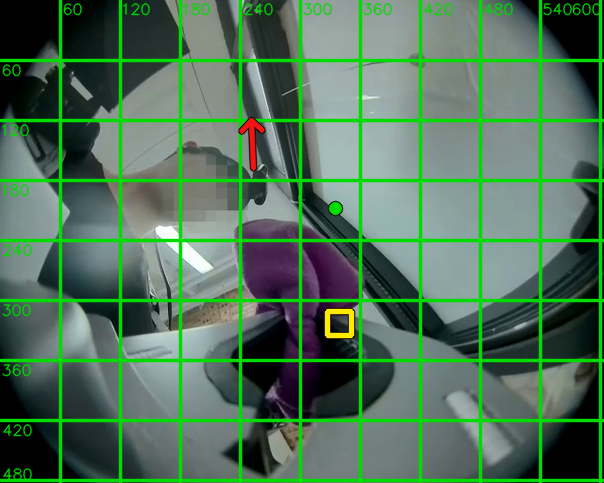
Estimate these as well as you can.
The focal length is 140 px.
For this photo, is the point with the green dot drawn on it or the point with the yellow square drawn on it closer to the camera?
the point with the yellow square drawn on it
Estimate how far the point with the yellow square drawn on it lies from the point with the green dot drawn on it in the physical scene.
51.1 centimeters
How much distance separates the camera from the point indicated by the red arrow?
97.5 centimeters
